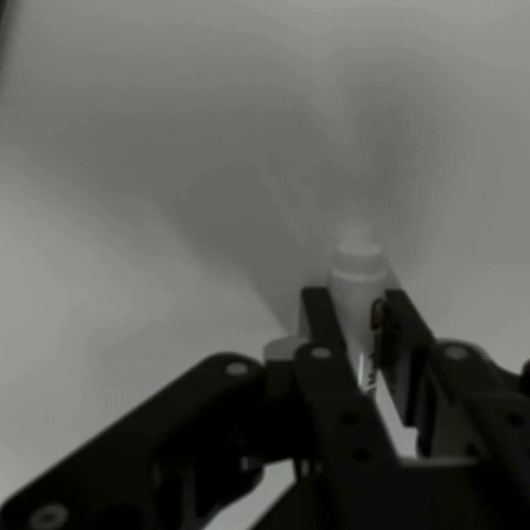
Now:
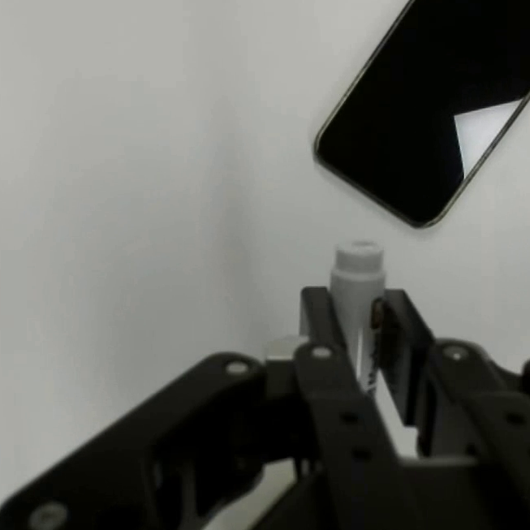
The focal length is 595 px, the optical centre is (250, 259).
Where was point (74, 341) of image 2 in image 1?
out of view
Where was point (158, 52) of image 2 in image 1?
out of view
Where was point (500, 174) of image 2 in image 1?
[2, 170]
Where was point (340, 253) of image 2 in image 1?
moved
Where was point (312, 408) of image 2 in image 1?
on the gripper
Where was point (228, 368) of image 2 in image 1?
on the gripper
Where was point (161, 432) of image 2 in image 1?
on the gripper
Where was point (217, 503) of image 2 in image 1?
on the gripper
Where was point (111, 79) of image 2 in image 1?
out of view
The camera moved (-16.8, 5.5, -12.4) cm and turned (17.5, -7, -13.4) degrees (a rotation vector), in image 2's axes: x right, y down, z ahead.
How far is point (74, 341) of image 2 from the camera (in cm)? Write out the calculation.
In image 1: out of view, so can't triangulate
Estimated depth: about 33.5 cm
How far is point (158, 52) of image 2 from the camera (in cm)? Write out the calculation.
In image 1: out of view, so can't triangulate
Estimated depth: about 32.3 cm
